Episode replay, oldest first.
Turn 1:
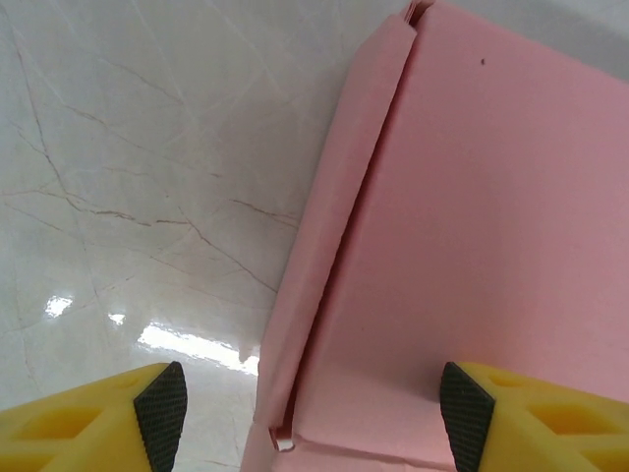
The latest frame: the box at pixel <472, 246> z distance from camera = 0.09 m.
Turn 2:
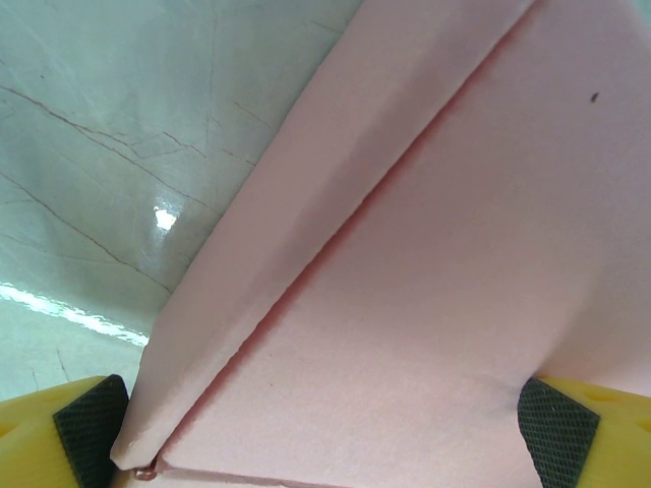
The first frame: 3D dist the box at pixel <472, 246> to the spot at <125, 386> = 0.08 m.
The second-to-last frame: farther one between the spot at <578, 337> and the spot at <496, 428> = The spot at <578, 337>.
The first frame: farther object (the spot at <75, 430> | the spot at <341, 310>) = The spot at <341, 310>.
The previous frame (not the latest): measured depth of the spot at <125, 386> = 0.08 m.
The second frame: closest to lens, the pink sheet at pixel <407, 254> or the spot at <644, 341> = The pink sheet at pixel <407, 254>.
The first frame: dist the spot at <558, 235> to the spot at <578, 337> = 0.03 m.
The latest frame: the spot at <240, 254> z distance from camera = 0.07 m.
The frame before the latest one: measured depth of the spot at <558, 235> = 0.10 m.
